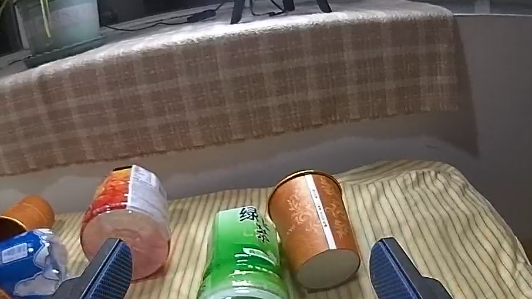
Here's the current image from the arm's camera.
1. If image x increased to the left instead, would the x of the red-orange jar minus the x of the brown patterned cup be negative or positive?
positive
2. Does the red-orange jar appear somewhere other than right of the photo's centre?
yes
